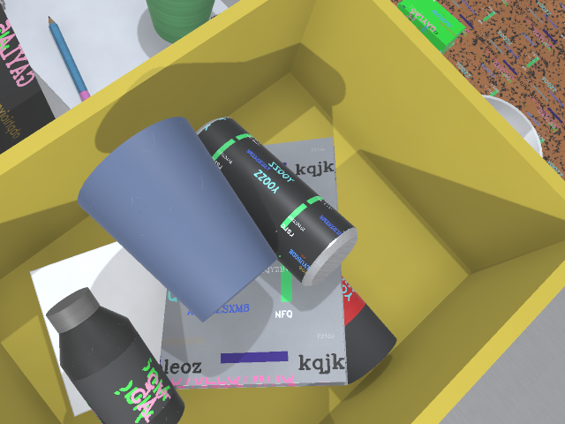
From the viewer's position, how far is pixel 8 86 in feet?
1.142

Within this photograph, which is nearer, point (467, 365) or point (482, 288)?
point (467, 365)

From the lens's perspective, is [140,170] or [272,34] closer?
[140,170]

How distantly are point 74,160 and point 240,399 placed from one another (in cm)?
24.8

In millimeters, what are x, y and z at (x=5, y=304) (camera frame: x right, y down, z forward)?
(-240, 80, 463)

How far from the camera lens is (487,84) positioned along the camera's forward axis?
4.830 feet

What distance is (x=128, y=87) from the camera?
14.22 inches

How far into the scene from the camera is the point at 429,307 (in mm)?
534

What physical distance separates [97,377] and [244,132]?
0.632 ft

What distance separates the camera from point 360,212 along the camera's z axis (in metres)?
0.549

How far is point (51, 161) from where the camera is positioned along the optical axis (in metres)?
0.362

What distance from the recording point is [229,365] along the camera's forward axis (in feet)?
1.249

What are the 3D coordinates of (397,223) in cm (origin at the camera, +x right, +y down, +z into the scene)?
(11.5, 1.2, 55.3)

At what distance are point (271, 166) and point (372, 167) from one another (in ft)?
0.699

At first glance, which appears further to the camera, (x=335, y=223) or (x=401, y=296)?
(x=401, y=296)

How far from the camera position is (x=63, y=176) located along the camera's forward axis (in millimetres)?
393

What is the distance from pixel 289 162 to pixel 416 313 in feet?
0.663
